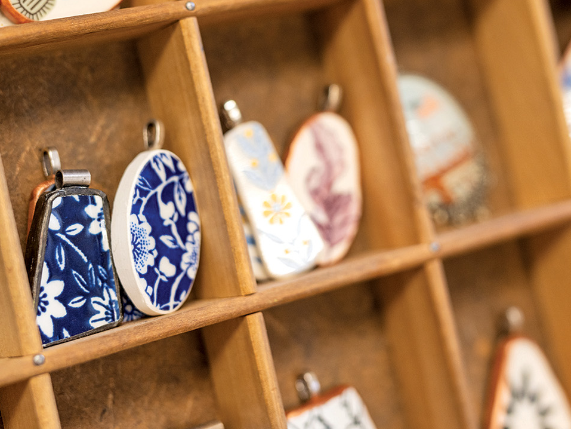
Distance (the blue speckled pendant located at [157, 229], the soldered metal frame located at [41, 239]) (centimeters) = 2.6
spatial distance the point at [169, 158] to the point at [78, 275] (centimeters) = 3.4
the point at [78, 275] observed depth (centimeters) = 25.6
